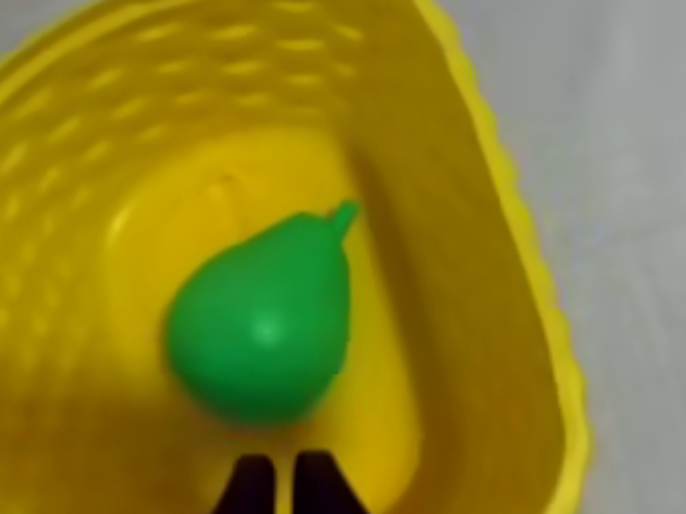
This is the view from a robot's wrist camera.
What's the camera depth reading for point <577, 199>? About 13.7 in.
What's the camera depth reading for point <527, 438>? About 9.2 in.
What's the camera depth reading for the pear at pixel <262, 316>? About 11.2 in.
What's the camera depth reading for point <559, 73>? About 14.4 in.
What's the camera depth reading for the basket at pixel <61, 225>? About 12.8 in.
